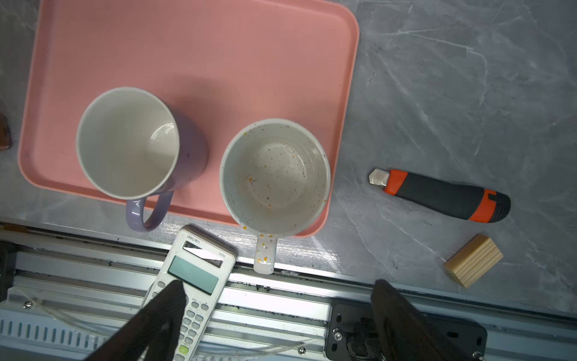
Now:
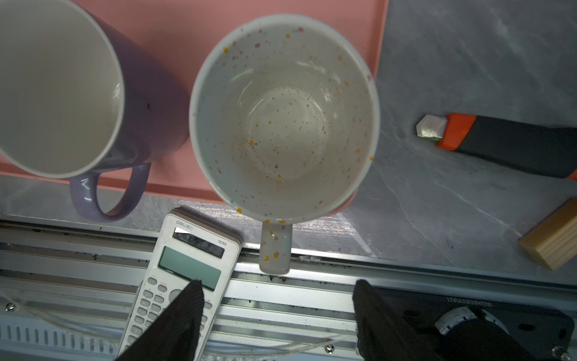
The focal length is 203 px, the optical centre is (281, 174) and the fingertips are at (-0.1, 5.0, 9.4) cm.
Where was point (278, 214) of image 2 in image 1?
[269, 231]
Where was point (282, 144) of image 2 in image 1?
[273, 182]
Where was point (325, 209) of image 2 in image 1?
[298, 229]
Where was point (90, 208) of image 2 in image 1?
[136, 221]
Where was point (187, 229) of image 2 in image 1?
[195, 243]
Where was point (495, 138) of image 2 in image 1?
[420, 188]
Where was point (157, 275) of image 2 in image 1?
[165, 280]
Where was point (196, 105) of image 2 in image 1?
[225, 162]
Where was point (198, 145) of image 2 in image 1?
[223, 186]
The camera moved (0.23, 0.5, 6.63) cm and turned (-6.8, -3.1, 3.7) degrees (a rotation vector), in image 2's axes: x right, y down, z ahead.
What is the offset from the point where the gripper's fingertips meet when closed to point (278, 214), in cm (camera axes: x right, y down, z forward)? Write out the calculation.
In image 1: (269, 231)
Lens distortion: small
Corrected for the turn = (269, 231) rotated by (6.8, 3.1, -3.7) degrees = (283, 206)
Shift in y = 206 − 214 = -8 px, too small to triangulate
Depth ≈ 10.4 cm
Right of the camera ≈ -0.1 cm
Down from the camera ≈ 1.9 cm
From the fingertips = (right, down, depth) − fingertips = (-0.1, 1.9, 10.4) − (-0.1, 5.0, 9.4) = (0.0, -3.1, 1.0) cm
Would closing now pinch that exact spot? no
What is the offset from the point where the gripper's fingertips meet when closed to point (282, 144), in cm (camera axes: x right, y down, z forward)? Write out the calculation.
In image 1: (273, 182)
Lens distortion: small, but non-square pixels can throw off triangulation
Depth ≈ 18.3 cm
Right of the camera = (x − centre x) × depth ÷ focal length = (282 − 281) × 18.3 ÷ 203 = 0.1 cm
Down from the camera = (y − centre y) × depth ÷ focal length = (144 − 174) × 18.3 ÷ 203 = -2.7 cm
From the fingertips = (right, down, depth) − fingertips = (0.1, -2.7, 18.3) − (-0.1, 5.0, 9.4) = (0.2, -7.7, 8.9) cm
Would closing now pinch that exact spot? no
